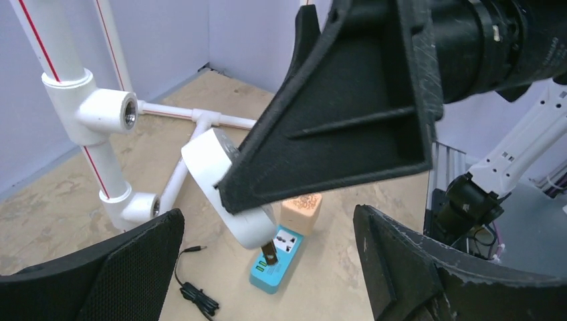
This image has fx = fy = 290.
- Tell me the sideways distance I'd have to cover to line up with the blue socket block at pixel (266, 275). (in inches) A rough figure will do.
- 1 inch left
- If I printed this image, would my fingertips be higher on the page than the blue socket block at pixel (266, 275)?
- yes
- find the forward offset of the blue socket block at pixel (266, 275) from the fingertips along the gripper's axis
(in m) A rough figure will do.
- 0.08 metres
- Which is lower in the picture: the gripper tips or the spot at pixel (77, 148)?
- the gripper tips
